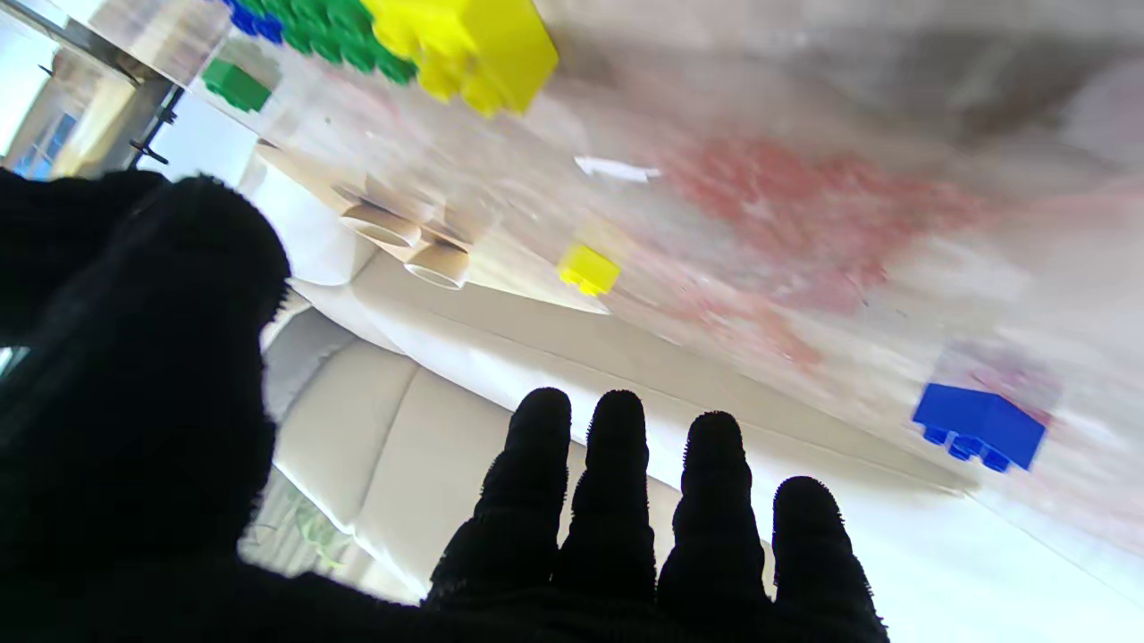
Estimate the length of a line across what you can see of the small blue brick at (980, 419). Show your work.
Physical size: about 2.8 cm
Endpoints: (968, 459), (989, 392)
Apparent size = sqrt((989 - 968)^2 + (459 - 392)^2) = 70 px
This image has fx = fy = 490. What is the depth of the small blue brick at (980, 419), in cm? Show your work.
Depth = focal length * physical size / apparent size = 490 * 2.8 / 70 = 19.6 cm
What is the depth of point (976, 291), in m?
0.13
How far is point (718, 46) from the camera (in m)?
0.10
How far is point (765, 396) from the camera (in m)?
0.44
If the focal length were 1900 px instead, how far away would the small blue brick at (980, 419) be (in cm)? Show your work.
Depth = focal length * physical size / apparent size = 1900 * 2.8 / 70 = 76.0 cm
